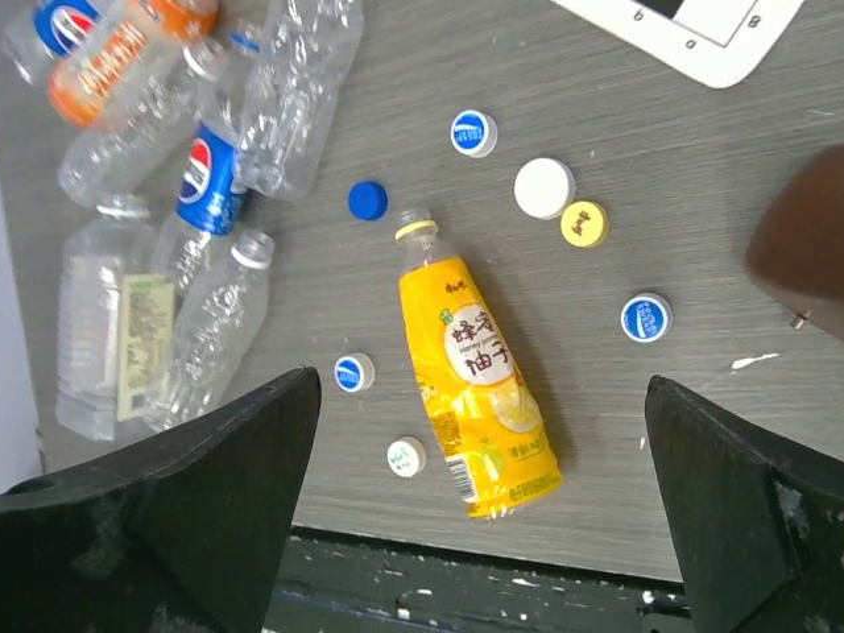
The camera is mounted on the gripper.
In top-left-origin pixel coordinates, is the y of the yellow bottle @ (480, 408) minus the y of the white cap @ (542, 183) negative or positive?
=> Positive.
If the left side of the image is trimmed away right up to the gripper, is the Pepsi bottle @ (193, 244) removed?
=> Yes.
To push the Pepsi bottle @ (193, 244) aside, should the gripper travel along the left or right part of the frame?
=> Left.
